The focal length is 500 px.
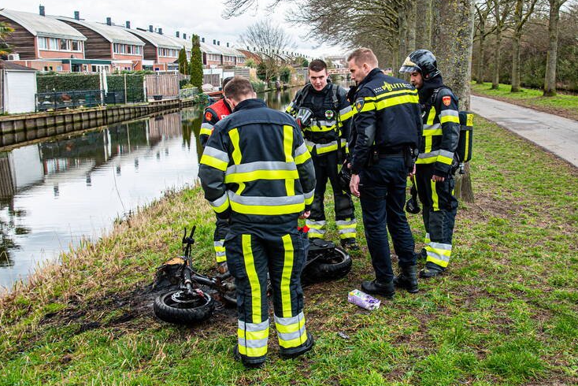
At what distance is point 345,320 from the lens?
405 cm

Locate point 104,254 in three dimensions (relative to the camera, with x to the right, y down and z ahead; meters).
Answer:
(-2.48, 0.82, 6.98)

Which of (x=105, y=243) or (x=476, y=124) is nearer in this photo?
(x=105, y=243)

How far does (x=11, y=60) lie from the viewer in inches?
1977

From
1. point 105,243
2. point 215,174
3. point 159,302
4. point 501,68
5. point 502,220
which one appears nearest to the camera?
point 215,174

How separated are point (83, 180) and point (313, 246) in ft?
38.1

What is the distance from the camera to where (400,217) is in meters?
4.39

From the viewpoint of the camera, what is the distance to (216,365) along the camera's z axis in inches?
139

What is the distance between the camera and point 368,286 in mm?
4480

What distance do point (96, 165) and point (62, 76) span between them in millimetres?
25564

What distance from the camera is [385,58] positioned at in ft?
188

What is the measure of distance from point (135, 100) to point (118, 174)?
950 inches

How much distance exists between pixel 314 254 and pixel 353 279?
466mm

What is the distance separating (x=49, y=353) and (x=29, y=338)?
1.97ft

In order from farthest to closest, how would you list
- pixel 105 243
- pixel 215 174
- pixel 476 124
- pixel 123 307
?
1. pixel 476 124
2. pixel 105 243
3. pixel 123 307
4. pixel 215 174

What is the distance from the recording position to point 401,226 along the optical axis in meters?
4.41

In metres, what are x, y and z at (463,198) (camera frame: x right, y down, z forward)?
(2.51, 0.09, 7.04)

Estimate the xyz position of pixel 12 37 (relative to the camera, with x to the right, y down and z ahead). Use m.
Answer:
(-27.50, -15.59, 51.19)

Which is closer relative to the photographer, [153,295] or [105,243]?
[153,295]

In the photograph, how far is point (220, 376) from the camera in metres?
3.39

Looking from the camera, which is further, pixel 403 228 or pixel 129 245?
pixel 129 245

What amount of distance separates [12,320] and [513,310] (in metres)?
4.73

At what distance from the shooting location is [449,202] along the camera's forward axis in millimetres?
4833
